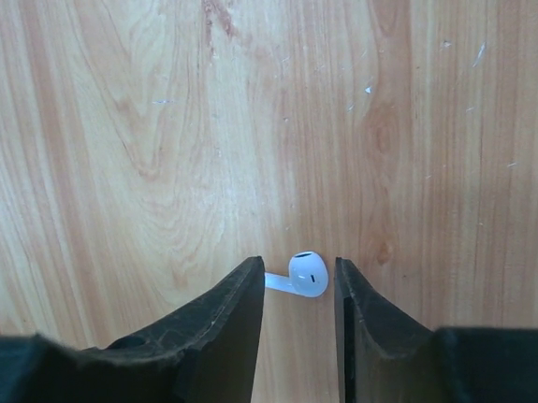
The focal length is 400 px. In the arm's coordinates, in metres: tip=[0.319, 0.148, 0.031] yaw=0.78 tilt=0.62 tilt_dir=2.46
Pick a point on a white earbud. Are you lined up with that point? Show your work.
White earbud: at (307, 280)
Spot straight below the gripper: (300, 254)
Error right in the image ≈ 0.003 m
Error up in the image ≈ -0.011 m
Image right, in the arm's axes = (cos(yaw), sin(yaw)) = (cos(0.78), sin(0.78)) = (0.711, 0.703)
Image up, in the arm's axes = (-sin(yaw), cos(yaw)) = (-0.703, 0.711)
Move = error right × image right + error up × image up = 0.003 × (0.711, 0.703) + (-0.011) × (-0.703, 0.711) = (0.010, -0.006) m
Goal = tip + move = (0.319, 0.148) + (0.010, -0.006) = (0.329, 0.142) m
Length of the move = √(0.010² + (-0.006)²) = 0.012 m
Lined up (within 0.02 m)? 0.012 < 0.02, so yes
